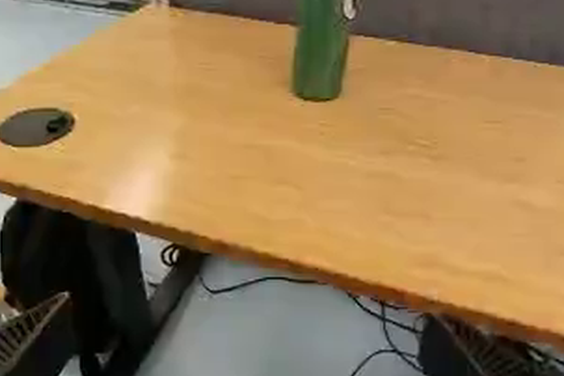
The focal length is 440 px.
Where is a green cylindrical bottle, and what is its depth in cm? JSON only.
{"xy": [322, 30], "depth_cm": 56.5}
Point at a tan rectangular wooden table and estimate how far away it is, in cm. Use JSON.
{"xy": [471, 175], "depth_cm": 50.7}
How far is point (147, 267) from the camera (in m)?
1.309
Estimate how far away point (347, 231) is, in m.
0.433
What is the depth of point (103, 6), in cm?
298.1
